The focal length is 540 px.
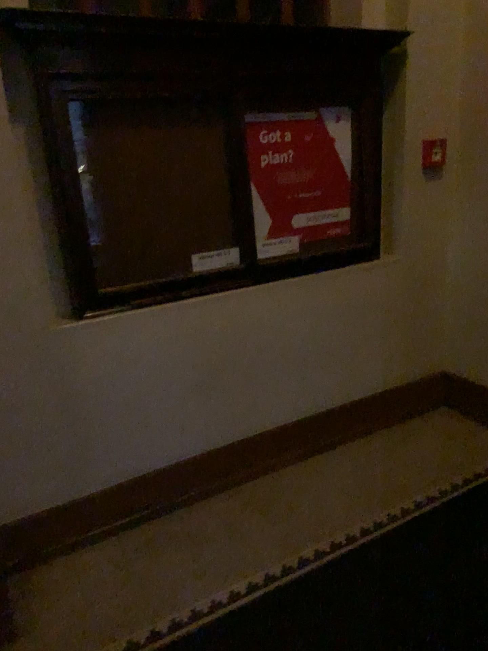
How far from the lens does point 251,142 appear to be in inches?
96.0

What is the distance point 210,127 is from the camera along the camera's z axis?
2340 mm

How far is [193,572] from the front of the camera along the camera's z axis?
2111 millimetres

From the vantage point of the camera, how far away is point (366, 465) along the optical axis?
276 cm

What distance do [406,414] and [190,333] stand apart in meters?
1.53

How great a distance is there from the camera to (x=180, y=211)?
2359 mm

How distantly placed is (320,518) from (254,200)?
1.46 m

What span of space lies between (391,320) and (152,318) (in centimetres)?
141

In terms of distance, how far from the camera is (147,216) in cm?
229

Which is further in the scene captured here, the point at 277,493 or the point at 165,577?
the point at 277,493

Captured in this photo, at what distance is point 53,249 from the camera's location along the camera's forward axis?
84.2 inches

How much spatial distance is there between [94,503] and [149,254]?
1097 mm

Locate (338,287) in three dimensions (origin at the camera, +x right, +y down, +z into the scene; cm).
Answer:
(49, -16, 276)

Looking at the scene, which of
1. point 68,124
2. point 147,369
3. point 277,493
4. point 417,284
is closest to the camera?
point 68,124

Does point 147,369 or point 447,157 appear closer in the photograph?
point 147,369

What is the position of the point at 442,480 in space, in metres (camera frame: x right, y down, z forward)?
(0.95, 0.78, 2.58)

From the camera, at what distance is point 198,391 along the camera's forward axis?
2469 mm

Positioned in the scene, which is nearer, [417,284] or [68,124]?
[68,124]

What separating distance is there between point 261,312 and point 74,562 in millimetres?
1333

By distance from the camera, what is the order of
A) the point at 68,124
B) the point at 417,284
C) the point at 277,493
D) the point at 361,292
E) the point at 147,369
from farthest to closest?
1. the point at 417,284
2. the point at 361,292
3. the point at 277,493
4. the point at 147,369
5. the point at 68,124

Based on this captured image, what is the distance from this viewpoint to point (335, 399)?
291 centimetres

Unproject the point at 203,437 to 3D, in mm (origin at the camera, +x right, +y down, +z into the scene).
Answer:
(-186, 560, 2535)

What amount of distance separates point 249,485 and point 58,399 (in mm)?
1043
